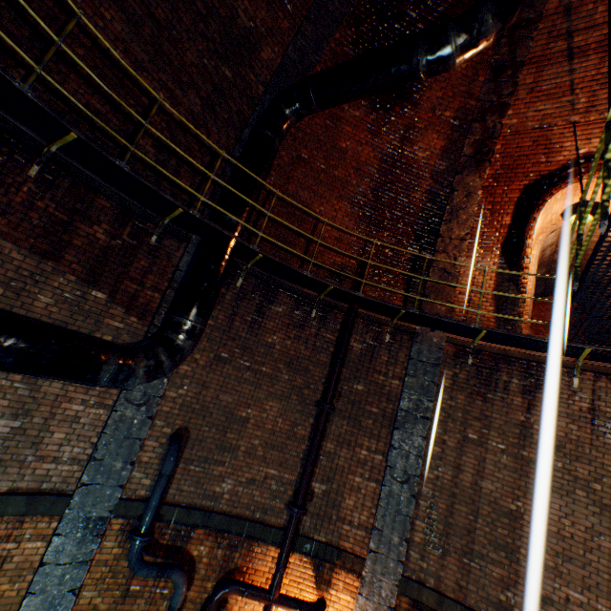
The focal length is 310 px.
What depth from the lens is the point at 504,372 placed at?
6.61 m

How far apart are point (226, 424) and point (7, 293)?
13.7 feet

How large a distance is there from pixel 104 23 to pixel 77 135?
7.61 feet

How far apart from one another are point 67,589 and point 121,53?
858 centimetres

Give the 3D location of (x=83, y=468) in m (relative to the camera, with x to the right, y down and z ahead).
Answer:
(-3.70, 2.71, 5.09)

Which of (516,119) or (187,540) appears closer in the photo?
(187,540)

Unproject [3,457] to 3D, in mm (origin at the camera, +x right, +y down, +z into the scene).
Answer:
(-4412, 2223, 4461)

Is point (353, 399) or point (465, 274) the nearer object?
point (353, 399)

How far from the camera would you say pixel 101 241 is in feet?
17.1

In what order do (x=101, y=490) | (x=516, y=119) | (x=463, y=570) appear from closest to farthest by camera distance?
(x=101, y=490) → (x=463, y=570) → (x=516, y=119)

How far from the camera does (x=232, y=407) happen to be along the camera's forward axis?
251 inches

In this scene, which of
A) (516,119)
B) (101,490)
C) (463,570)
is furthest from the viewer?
(516,119)

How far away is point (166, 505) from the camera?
5.59 metres

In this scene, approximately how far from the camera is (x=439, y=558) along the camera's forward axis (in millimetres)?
5863

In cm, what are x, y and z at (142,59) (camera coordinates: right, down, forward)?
(-279, -421, 523)

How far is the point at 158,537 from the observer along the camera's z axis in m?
5.58

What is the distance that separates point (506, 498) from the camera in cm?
586

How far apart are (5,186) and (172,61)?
352 centimetres

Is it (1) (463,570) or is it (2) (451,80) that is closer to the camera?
(1) (463,570)

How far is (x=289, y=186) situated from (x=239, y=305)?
3.07 metres

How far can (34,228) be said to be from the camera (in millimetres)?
4562

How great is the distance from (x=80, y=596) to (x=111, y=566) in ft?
1.66

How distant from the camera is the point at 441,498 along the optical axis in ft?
20.3
